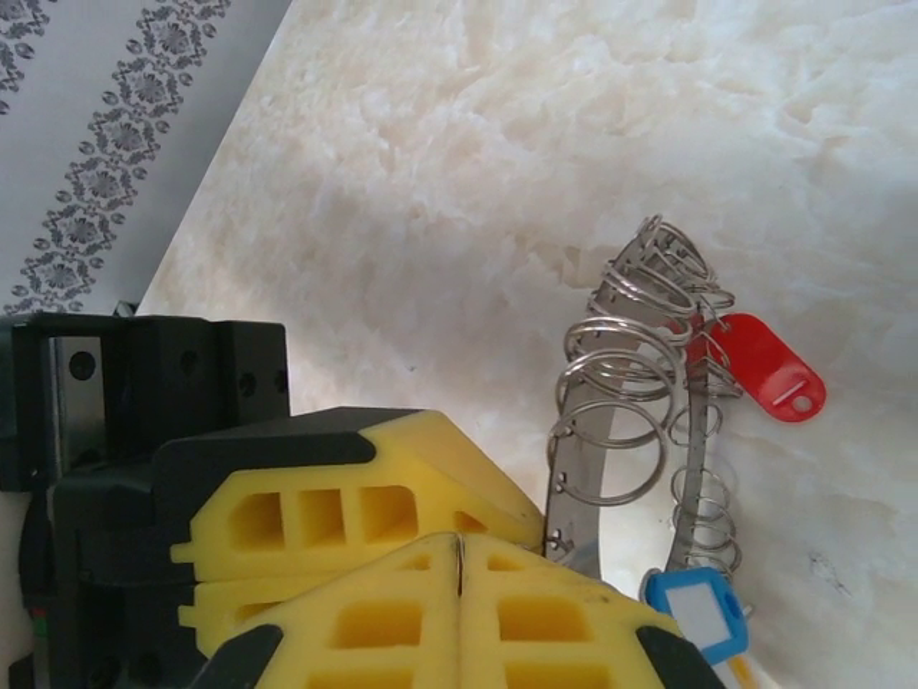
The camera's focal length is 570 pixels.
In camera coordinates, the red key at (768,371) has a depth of 20.7 centimeters.
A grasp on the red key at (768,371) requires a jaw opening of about 2.2 centimeters.
